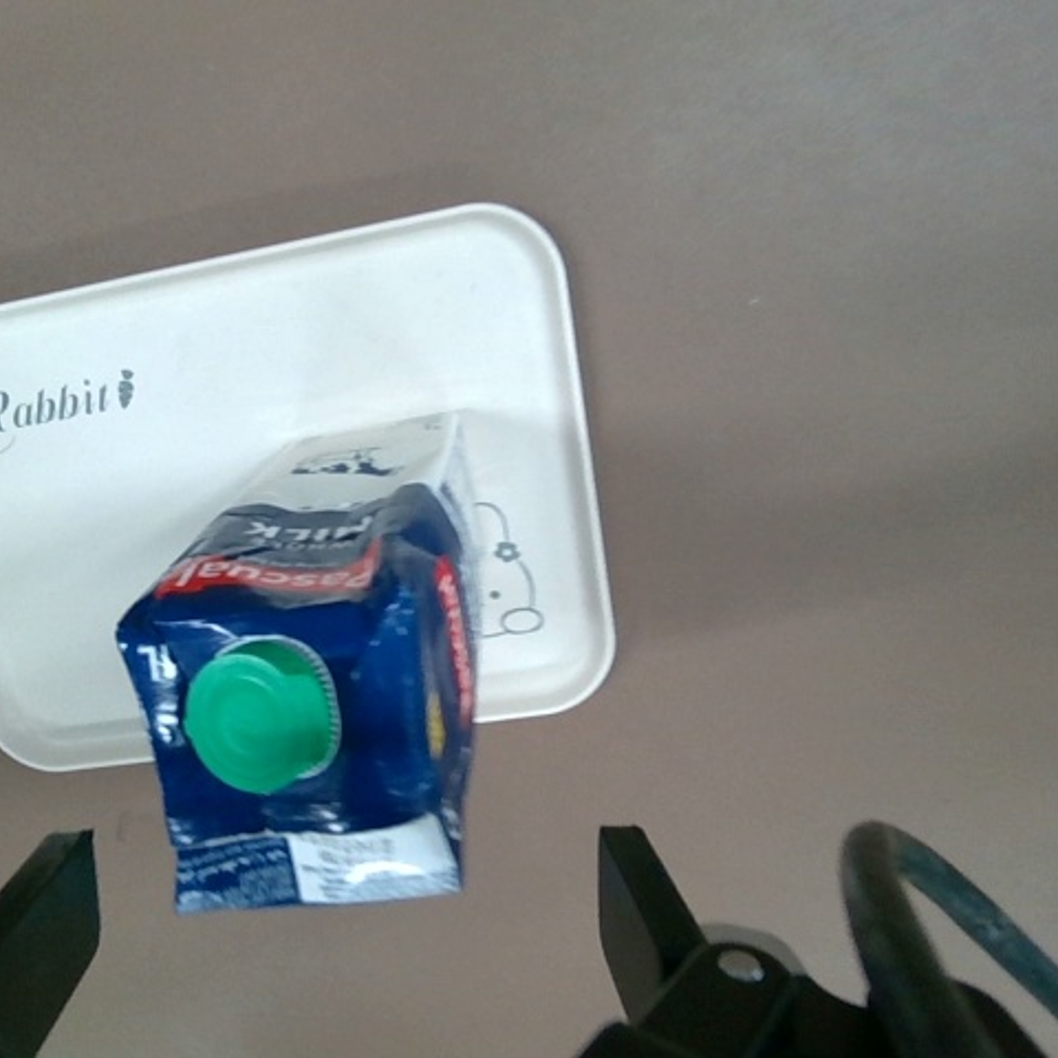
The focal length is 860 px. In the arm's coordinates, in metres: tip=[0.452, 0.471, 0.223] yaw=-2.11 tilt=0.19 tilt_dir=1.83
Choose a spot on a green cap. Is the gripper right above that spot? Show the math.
Green cap: at (258, 706)
Where the gripper would land: (359, 809)
Gap right in the image ≈ -0.018 m
Gap up in the image ≈ 0.026 m
Image right, in the arm's axes = (cos(yaw), sin(yaw)) = (cos(-2.11), sin(-2.11)) = (-0.513, -0.858)
Image up, in the arm's axes = (-sin(yaw), cos(yaw)) = (0.858, -0.513)
Move = gap right × image right + gap up × image up = -0.018 × (-0.513, -0.858) + 0.026 × (0.858, -0.513) = (0.032, 0.002) m
Goal = tip + move = (0.452, 0.471) + (0.032, 0.002) = (0.484, 0.473) m
Distance to move = √(0.032² + 0.002²) = 0.032 m
Lined up (within 0.02 m)? 0.032 ≥ 0.02, so no
